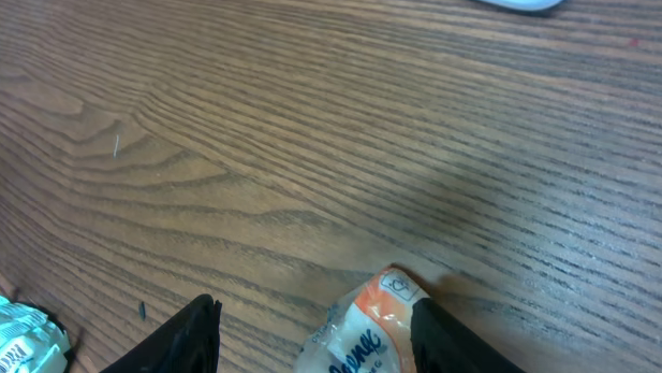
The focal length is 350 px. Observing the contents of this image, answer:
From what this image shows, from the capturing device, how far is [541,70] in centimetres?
13.2

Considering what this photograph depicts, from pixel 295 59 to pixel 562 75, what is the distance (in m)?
0.114

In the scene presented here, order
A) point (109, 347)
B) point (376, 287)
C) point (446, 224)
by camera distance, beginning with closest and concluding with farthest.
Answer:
point (376, 287) < point (446, 224) < point (109, 347)

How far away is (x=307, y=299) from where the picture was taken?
145mm

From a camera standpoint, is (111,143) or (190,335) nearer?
(190,335)

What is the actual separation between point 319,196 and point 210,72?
0.099 meters

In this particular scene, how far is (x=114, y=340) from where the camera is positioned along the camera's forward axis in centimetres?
17.6

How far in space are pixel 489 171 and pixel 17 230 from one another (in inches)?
11.11

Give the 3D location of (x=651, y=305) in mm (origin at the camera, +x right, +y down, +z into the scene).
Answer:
(97, 36, 107)

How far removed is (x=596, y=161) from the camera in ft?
0.392

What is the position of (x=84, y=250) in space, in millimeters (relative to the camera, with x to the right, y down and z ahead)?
(-143, 37, 197)

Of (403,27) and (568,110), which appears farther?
(403,27)

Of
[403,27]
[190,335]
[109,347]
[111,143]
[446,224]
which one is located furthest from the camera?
[111,143]

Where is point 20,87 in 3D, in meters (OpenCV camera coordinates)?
(-0.235, -0.075, 0.257)

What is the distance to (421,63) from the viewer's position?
149 mm

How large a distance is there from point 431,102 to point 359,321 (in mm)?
90

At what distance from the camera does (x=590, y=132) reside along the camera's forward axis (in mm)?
122

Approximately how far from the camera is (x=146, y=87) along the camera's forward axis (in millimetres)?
207

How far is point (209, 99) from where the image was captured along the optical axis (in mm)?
187

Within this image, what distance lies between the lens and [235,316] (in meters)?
0.154

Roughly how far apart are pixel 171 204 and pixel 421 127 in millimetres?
131

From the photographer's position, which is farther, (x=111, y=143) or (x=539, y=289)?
(x=111, y=143)

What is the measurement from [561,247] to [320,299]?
3.53 inches
